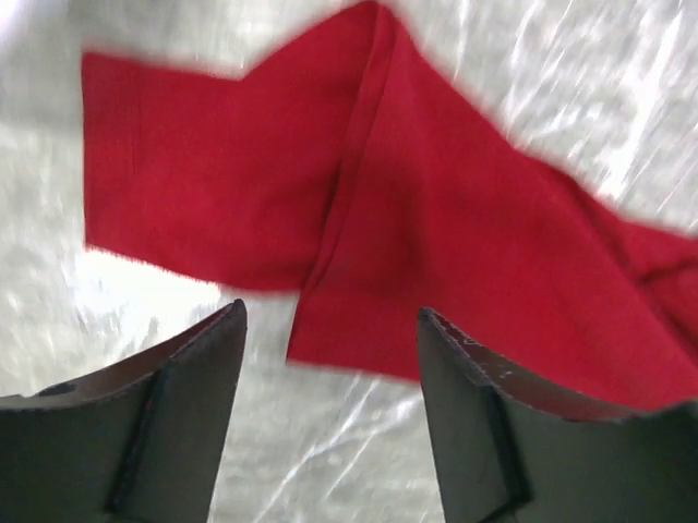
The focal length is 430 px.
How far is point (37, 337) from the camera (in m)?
0.225
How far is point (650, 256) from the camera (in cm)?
27.5
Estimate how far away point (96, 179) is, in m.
0.211
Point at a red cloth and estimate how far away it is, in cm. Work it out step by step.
Pixel: (333, 174)
Edges: (85, 152), (619, 219)
Size in the image = sqrt((619 - 85)**2 + (219 - 152)**2) = 538 px
Real size ~ 30.4 cm
Depth = focal length * real size / size in the image = 430 * 30.4 / 538 = 24.3 cm
